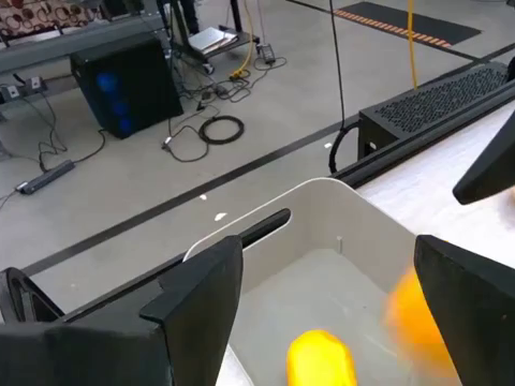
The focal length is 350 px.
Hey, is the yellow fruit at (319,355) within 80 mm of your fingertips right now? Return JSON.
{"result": false}
